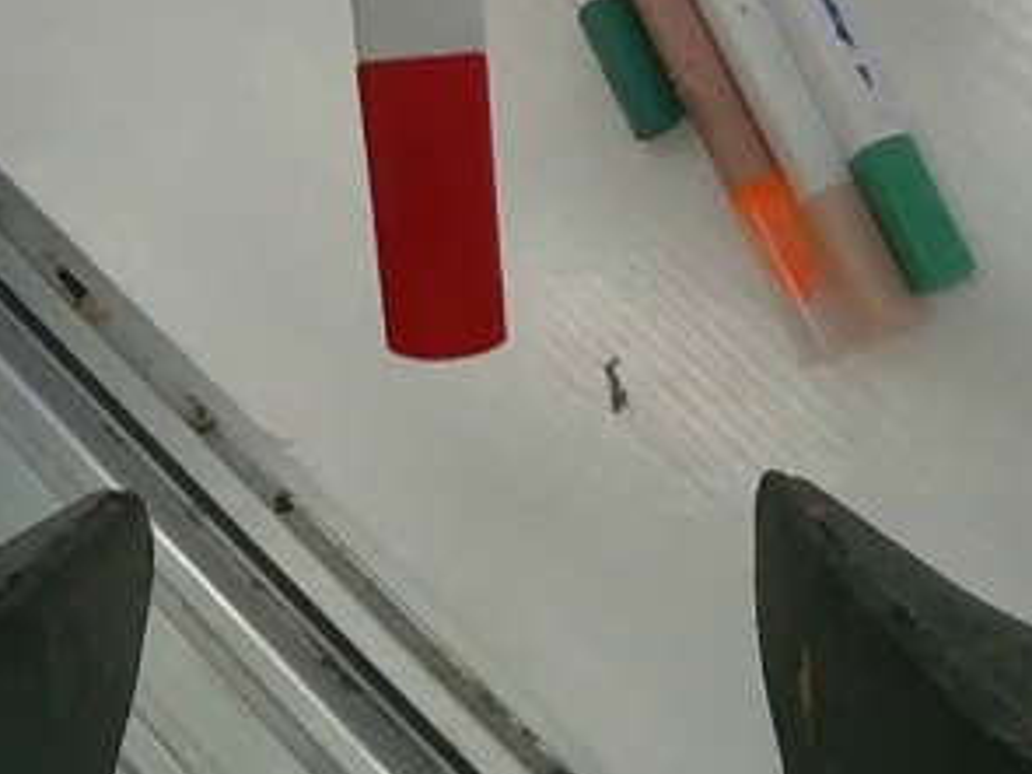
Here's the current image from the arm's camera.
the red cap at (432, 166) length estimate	1.1 in
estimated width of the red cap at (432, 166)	0.5 in
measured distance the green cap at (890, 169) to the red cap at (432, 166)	6.1 in
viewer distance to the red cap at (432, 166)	5.2 in
